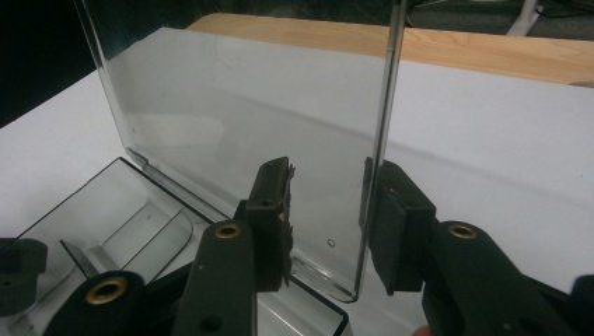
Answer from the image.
The range from the camera to pixel (528, 178) is 174 mm.
A string stretched from pixel (530, 58) to pixel (559, 107) would measure 94 mm.
Seen from the camera, of pixel (524, 81) and pixel (65, 135) the further one is pixel (65, 135).
Of the two, pixel (530, 58) and pixel (559, 107), the one nearest the camera is pixel (559, 107).
The depth of pixel (465, 37) is 311 mm.
From the lens, pixel (565, 37) is about 1194 mm away.
